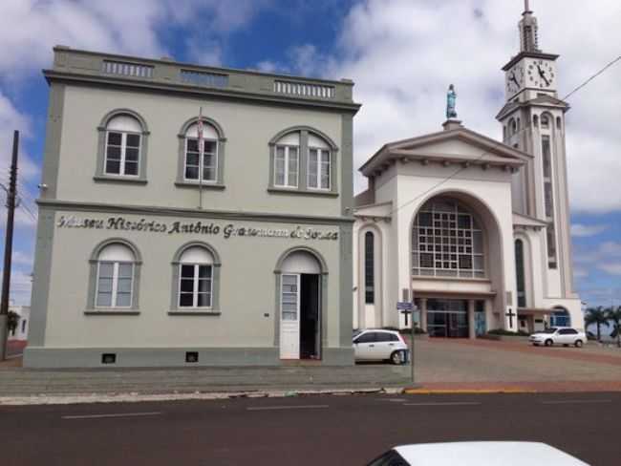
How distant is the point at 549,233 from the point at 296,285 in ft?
126

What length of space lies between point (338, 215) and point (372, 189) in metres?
30.3

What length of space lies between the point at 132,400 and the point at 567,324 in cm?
4155

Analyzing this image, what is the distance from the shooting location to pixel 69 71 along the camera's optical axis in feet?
59.6

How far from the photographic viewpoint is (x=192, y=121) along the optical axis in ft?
62.6

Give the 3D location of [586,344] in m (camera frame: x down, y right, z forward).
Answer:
(8.05, 19.92, 42.09)

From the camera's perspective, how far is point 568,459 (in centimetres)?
290

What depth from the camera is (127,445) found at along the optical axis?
8586mm

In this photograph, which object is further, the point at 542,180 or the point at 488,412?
the point at 542,180

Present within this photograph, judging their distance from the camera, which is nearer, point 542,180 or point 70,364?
point 70,364

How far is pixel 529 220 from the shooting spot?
47.1 metres

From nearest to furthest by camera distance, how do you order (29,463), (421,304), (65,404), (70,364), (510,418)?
1. (29,463)
2. (510,418)
3. (65,404)
4. (70,364)
5. (421,304)

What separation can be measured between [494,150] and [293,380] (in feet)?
112

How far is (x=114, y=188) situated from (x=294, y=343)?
762 centimetres

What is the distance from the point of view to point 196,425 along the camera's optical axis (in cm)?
1034

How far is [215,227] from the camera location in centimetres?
1869

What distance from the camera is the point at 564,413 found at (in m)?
12.5

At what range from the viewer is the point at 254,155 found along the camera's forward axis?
19484 mm

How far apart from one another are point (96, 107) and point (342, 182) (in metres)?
8.35

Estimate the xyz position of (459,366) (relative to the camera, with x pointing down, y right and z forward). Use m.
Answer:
(5.29, 5.90, 23.11)

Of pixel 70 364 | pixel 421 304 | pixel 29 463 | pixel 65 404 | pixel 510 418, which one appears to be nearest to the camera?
pixel 29 463

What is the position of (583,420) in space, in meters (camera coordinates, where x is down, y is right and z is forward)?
(3.67, 5.34, 11.39)

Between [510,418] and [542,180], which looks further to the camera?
[542,180]
